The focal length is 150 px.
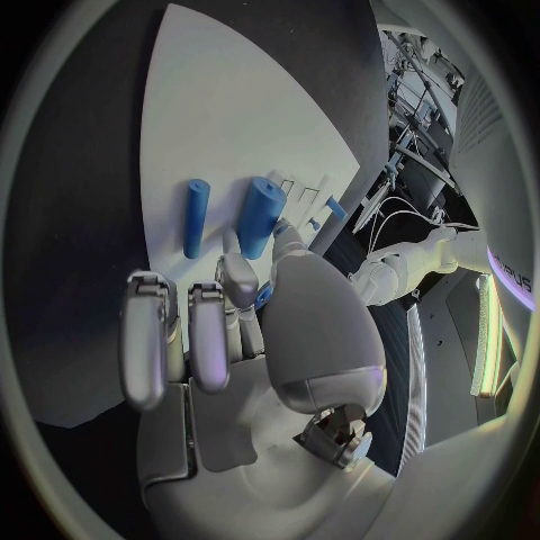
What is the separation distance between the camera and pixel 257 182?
0.111 meters

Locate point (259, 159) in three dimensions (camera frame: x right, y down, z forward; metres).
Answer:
(-0.005, -0.073, 0.112)

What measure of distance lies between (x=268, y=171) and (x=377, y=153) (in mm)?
409

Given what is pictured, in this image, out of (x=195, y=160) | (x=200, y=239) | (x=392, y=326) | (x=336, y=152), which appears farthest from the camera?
(x=392, y=326)

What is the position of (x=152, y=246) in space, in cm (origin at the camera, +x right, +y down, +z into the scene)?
(-8.5, -1.4, 9.5)

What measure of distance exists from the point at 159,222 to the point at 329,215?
36.4 cm

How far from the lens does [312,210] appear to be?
0.792 ft

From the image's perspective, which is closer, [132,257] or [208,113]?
[208,113]

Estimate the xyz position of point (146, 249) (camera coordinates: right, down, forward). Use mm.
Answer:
(-90, -12, 93)

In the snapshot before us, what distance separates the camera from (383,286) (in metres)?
0.301

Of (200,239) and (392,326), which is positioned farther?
(392,326)

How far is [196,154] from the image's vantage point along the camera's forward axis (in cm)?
7.8

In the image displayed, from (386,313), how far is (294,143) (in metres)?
2.374

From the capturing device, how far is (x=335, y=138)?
6.07 inches

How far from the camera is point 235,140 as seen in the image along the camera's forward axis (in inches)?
3.46

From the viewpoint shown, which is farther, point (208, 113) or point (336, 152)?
point (336, 152)

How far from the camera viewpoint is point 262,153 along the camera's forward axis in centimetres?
11.0

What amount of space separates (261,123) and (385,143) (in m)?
0.464

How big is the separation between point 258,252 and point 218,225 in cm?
4.2

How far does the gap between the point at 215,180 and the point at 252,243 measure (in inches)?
2.14

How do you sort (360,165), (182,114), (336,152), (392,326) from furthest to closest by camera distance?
(392,326)
(360,165)
(336,152)
(182,114)

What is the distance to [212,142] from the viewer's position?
7.9cm

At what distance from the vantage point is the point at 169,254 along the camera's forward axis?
11.2cm
